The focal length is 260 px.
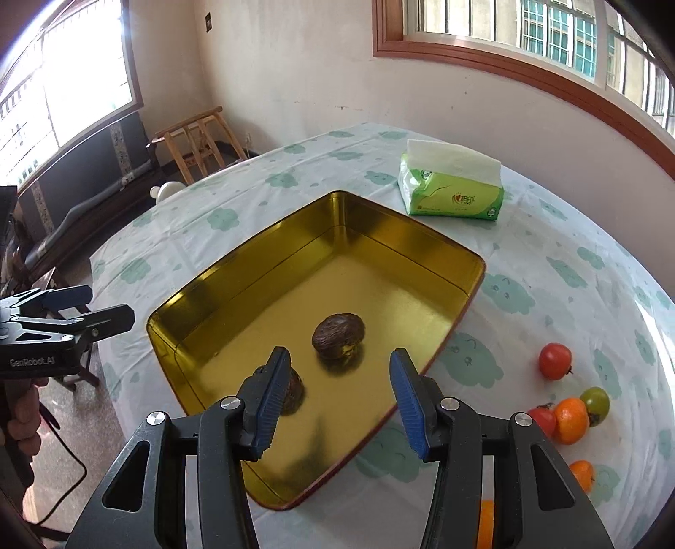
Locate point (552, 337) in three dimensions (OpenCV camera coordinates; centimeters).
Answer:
(21.2, 5.1, 18.9)

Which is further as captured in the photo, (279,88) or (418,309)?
(279,88)

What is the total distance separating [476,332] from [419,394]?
162mm

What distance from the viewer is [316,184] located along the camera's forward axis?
1.247 feet

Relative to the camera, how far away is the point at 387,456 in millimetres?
146

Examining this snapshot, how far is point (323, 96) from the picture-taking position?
980 millimetres

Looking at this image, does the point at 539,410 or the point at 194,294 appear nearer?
the point at 539,410

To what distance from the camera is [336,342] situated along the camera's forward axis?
0.175m

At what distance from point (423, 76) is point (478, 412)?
3.007 feet

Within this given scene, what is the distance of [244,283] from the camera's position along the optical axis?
0.787 feet

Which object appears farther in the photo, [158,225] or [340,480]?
[158,225]

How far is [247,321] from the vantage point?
222mm

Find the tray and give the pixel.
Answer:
[473, 270]

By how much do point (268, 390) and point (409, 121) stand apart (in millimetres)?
968

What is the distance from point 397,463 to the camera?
14.2cm

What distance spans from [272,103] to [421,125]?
1.061 metres

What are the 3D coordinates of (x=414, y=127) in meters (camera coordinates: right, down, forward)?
(0.267, -0.564, 0.770)

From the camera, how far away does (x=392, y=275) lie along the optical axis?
250mm
